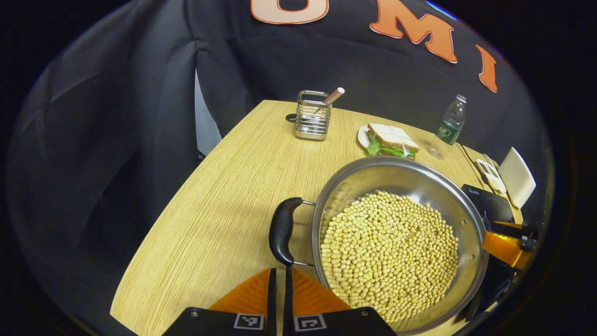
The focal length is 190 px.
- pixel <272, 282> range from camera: 0.100 m.
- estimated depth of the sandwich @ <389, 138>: 0.341 m.
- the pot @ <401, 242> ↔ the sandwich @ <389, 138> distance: 0.239 m.
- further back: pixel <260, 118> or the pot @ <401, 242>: Pixel <260, 118>.
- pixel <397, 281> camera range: 0.145 m.
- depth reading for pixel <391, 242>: 0.190 m.
